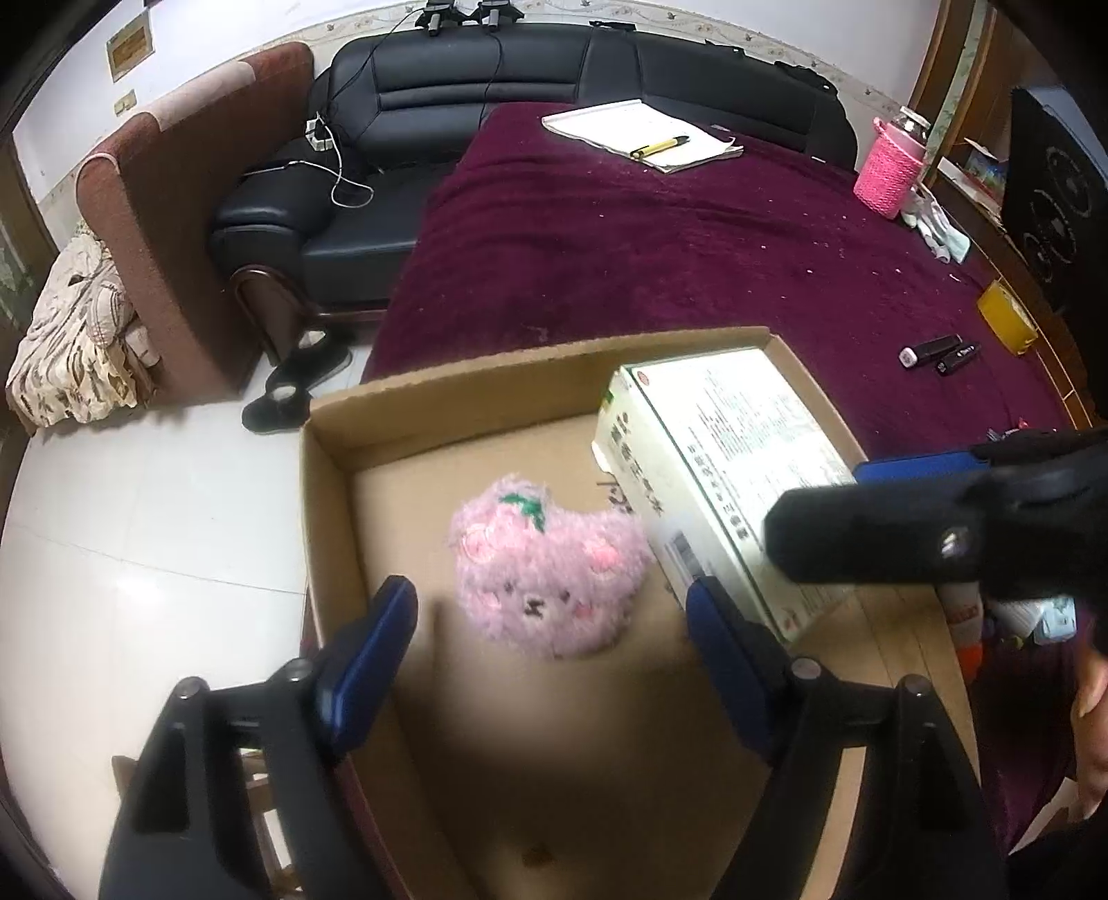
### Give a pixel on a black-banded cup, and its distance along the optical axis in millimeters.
I don't see the black-banded cup anywhere in the frame.

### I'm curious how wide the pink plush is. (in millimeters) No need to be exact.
57mm

